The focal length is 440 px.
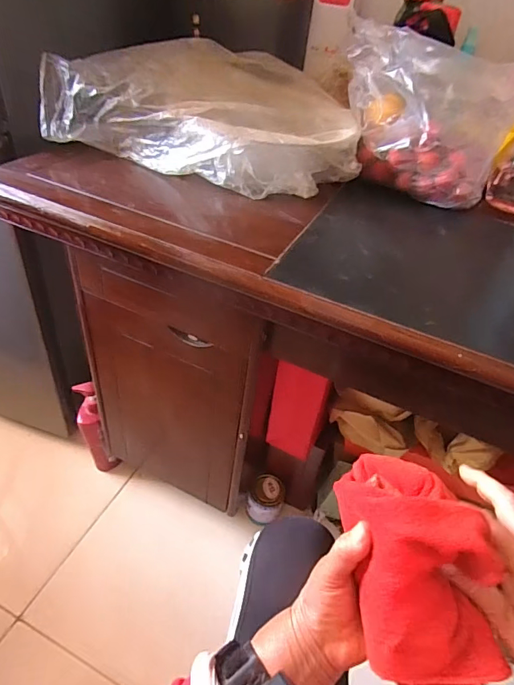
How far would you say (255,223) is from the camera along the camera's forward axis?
65.0cm

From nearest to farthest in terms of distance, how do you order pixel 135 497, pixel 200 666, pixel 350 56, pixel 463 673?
1. pixel 463 673
2. pixel 200 666
3. pixel 350 56
4. pixel 135 497

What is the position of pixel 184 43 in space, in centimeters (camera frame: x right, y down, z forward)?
(-11.8, -49.0, 71.4)

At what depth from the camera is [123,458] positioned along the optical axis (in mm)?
1075

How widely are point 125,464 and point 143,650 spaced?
0.393m

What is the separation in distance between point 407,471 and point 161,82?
0.614 metres

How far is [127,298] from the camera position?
2.241 ft

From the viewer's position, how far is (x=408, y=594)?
302mm

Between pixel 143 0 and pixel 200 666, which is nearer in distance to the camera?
pixel 200 666

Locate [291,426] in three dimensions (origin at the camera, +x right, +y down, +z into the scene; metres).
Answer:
(0.067, 0.164, 0.848)

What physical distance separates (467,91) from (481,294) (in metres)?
0.305

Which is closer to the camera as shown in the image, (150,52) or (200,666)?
(200,666)

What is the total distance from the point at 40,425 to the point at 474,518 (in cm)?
209.3

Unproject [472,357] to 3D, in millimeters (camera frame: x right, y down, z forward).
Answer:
(207, 14, 419)

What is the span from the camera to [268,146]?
0.579 m

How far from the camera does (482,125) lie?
0.629m

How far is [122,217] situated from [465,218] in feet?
1.674

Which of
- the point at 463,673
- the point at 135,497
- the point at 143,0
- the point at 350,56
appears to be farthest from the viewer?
the point at 135,497

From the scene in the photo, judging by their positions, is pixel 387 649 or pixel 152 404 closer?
pixel 387 649

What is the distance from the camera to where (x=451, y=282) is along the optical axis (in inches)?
28.31

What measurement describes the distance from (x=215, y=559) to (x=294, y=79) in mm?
964

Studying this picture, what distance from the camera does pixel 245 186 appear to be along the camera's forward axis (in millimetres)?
620

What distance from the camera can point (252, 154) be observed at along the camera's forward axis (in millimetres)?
585
